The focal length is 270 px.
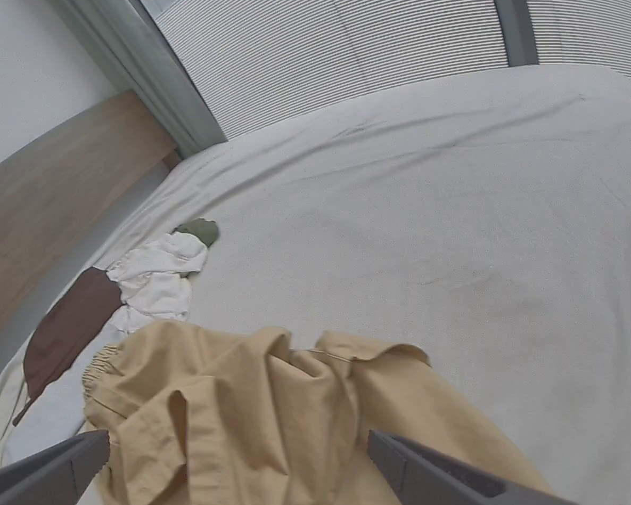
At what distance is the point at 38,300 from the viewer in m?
0.603

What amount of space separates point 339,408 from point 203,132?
1.379 metres

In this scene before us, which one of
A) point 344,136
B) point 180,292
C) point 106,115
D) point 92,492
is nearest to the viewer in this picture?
point 92,492

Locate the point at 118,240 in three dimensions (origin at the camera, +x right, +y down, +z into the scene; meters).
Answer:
(-0.643, -0.060, 0.765)

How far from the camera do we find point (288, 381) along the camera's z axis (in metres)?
0.180

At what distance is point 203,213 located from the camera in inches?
25.18

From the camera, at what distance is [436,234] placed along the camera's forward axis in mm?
339

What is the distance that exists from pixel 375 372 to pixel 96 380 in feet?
0.873

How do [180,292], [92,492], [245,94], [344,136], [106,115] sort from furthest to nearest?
[245,94]
[106,115]
[344,136]
[180,292]
[92,492]

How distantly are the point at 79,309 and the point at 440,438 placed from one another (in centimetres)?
61.7

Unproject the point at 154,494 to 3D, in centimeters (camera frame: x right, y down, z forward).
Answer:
(-11.6, 19.0, 14.0)

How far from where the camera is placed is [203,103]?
116.9 centimetres

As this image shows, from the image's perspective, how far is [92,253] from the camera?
33.17 inches

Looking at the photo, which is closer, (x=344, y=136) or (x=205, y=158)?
(x=344, y=136)

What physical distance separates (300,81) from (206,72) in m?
0.451

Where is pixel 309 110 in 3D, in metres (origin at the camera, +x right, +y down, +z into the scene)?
(-0.004, -0.644, 1.226)

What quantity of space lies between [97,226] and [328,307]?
105.0 cm

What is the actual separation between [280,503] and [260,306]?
235 mm

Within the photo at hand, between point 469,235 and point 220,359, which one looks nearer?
point 220,359

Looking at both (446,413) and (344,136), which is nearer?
(446,413)

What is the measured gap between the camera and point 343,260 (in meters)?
0.357

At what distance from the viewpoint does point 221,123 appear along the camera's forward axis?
1.308m

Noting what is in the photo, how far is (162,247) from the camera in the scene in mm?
484
